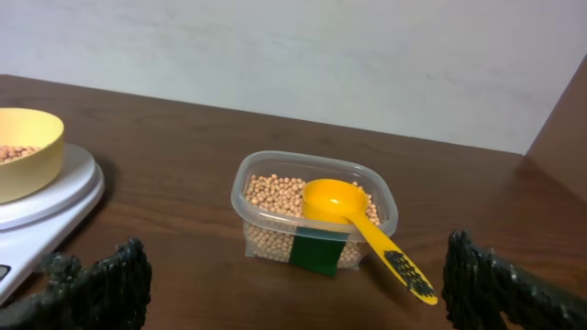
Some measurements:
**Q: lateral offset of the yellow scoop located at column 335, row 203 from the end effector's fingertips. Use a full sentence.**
Compared with the fingertips, the yellow scoop located at column 335, row 203 sits off to the side by 4.2 cm to the right.

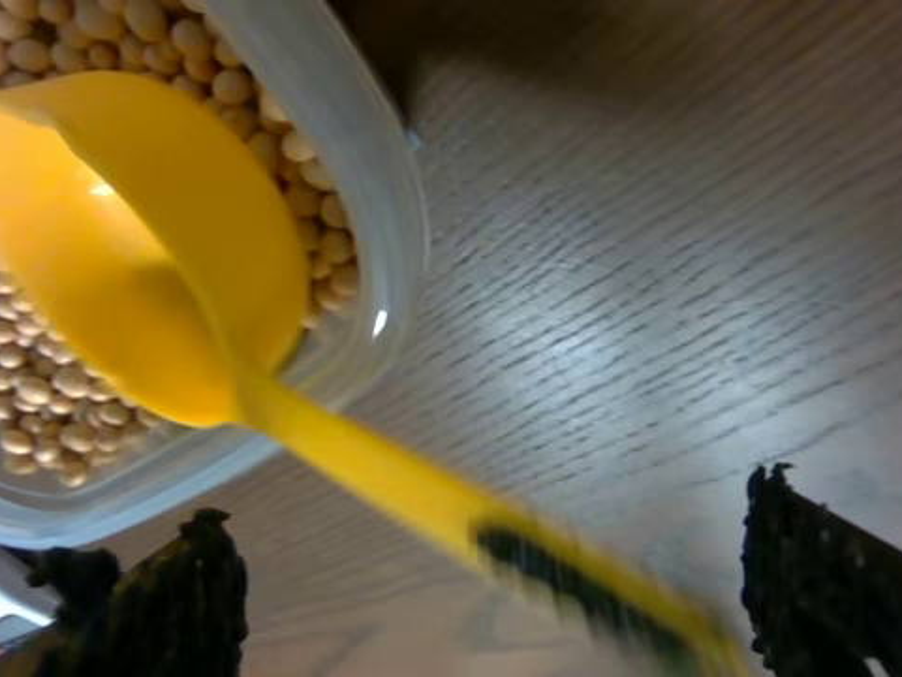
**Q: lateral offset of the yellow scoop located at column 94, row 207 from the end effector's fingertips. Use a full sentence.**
Compared with the fingertips, the yellow scoop located at column 94, row 207 sits off to the side by 7.7 cm to the left.

